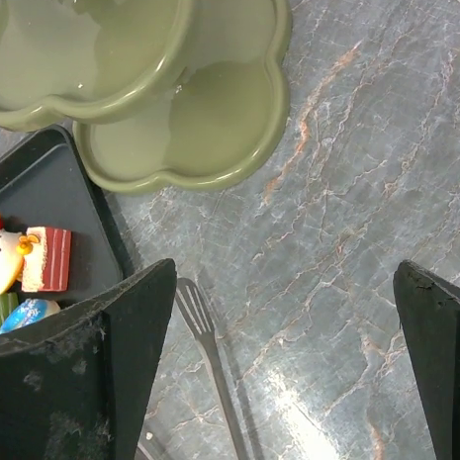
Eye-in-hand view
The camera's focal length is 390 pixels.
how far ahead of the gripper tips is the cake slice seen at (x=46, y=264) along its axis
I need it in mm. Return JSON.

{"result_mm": 140}

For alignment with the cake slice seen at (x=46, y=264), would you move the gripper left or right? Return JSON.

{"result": "left"}

